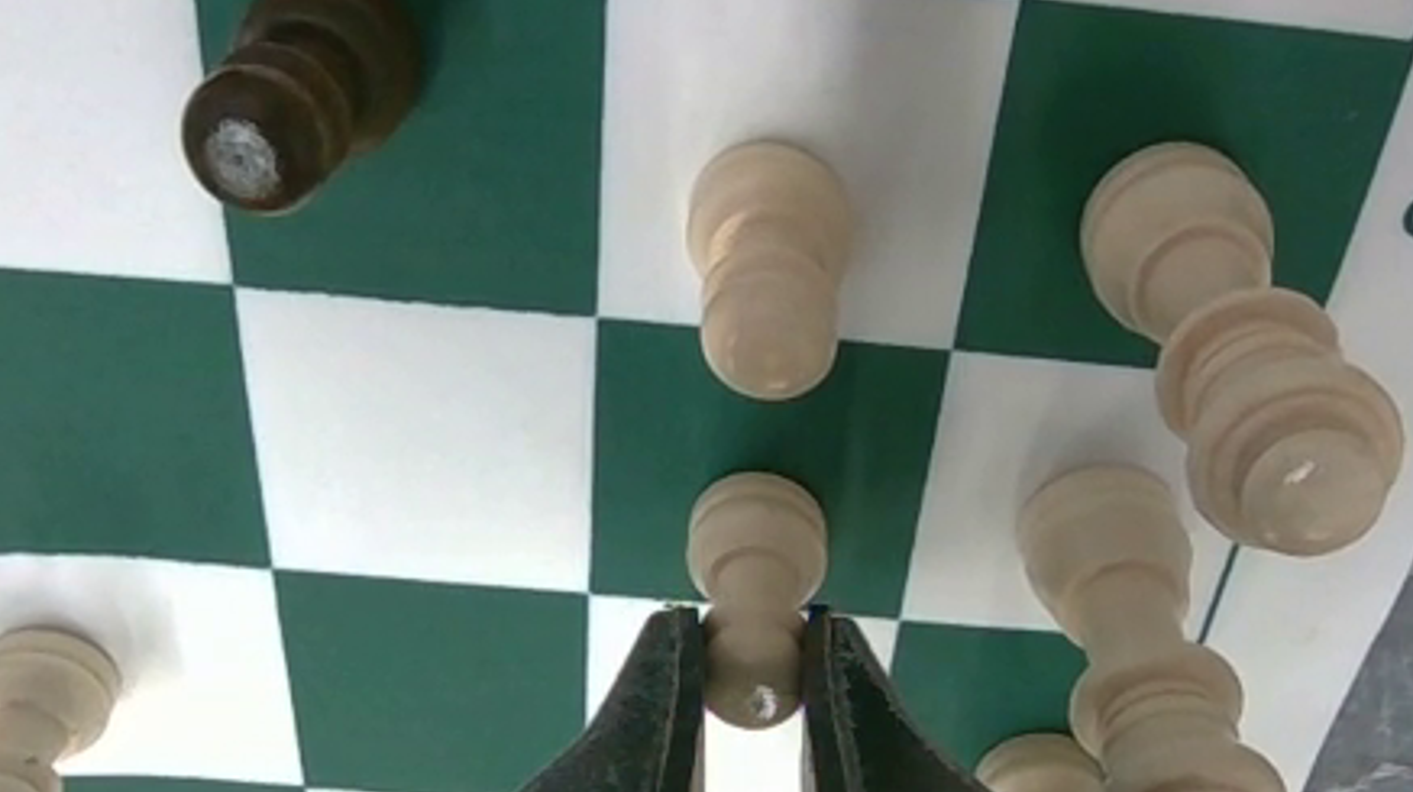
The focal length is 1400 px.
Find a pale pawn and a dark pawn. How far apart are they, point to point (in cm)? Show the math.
Pale pawn: at (758, 531), depth ≈ 15.0 cm
Dark pawn: at (312, 92), depth ≈ 10.8 cm
Gap in the image plane ≈ 4.9 cm
Depth gap = 15.0 - 10.8 = 4.2 cm
Total distance = sqrt(gap in the image plane^2 + depth gap^2) = sqrt(4.9^2 + 4.2^2) = 6.5 cm
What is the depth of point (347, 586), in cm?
16.4
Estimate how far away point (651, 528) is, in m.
0.159
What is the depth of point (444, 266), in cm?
14.0
